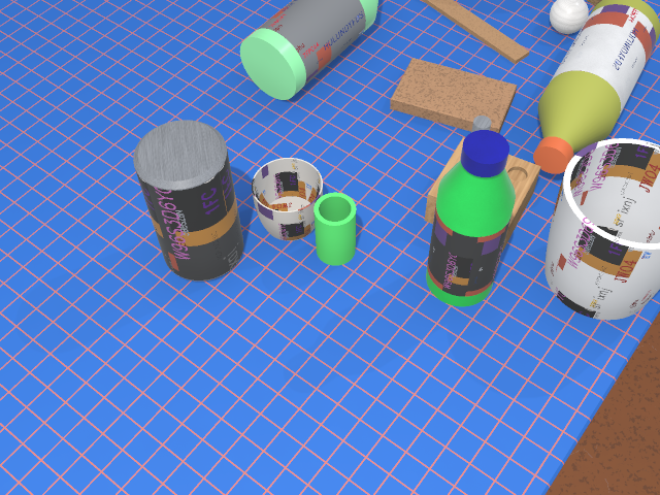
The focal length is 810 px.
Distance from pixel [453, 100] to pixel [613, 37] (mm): 148
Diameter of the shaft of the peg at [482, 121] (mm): 14
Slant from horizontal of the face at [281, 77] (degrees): 90
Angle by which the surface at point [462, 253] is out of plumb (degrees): 0
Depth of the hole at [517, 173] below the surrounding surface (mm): 4
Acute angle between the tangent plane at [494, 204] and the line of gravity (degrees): 24
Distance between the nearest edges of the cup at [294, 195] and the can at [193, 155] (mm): 15
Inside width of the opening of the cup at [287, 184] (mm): 55
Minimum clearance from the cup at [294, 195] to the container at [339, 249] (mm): 5
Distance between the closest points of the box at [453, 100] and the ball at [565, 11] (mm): 95
